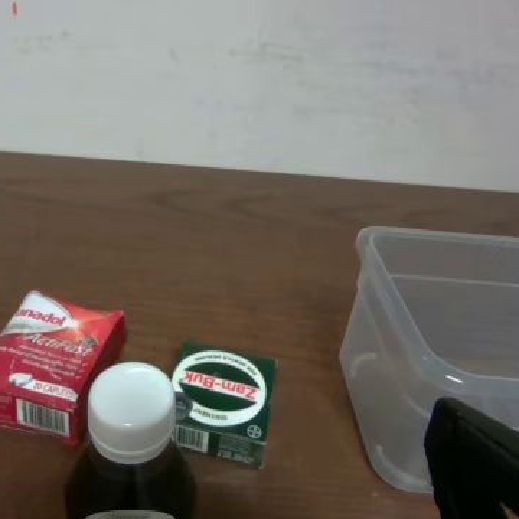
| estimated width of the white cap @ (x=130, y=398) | 29 mm |
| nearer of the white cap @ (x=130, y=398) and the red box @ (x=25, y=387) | the white cap |
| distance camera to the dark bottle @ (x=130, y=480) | 164 mm |
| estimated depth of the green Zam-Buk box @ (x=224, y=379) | 280 mm |
